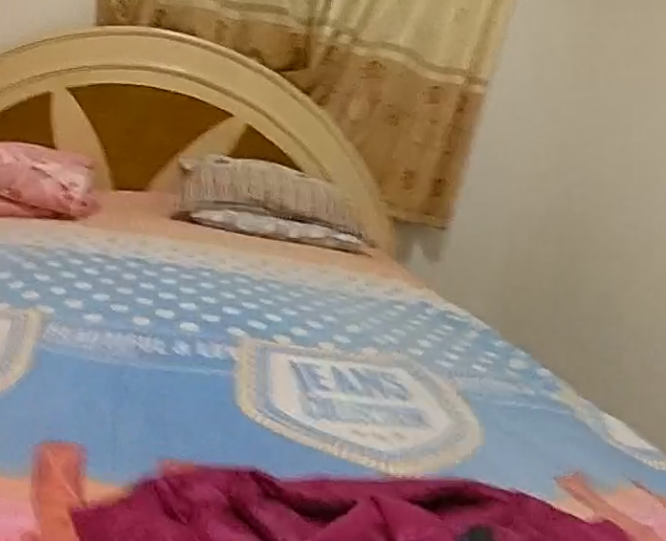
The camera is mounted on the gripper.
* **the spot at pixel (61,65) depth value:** 1.55 m
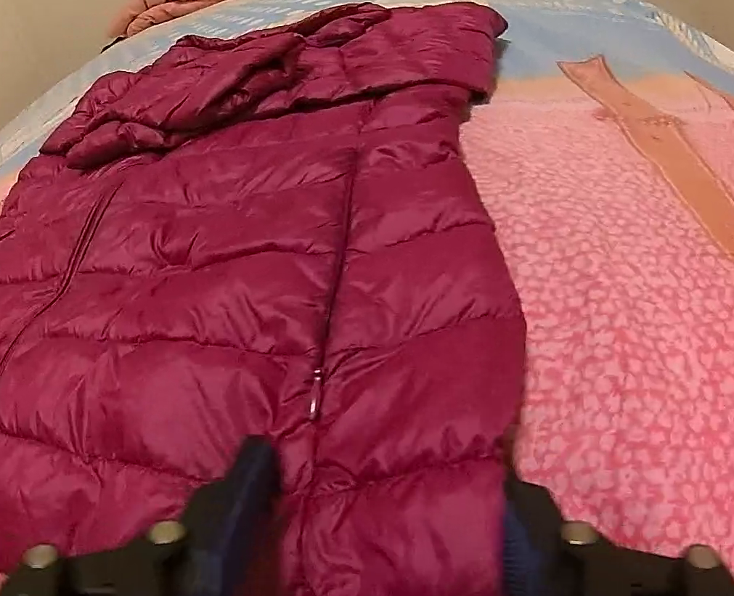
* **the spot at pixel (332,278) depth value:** 0.15 m
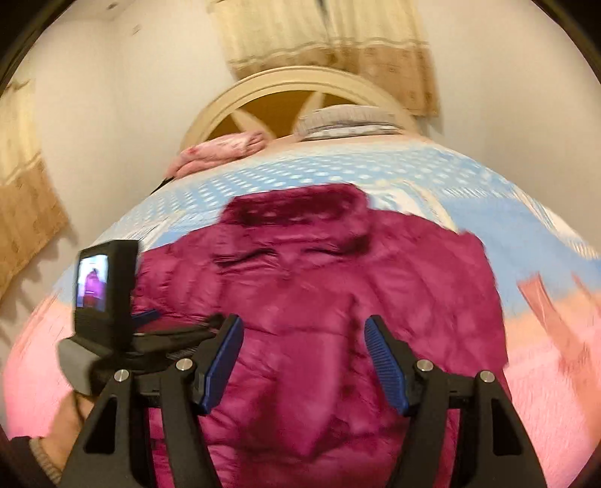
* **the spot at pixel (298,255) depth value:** 0.28 m
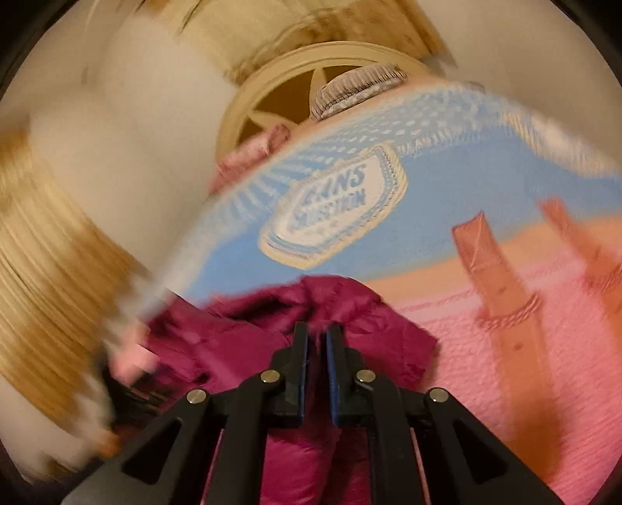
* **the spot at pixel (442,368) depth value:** 0.16 m
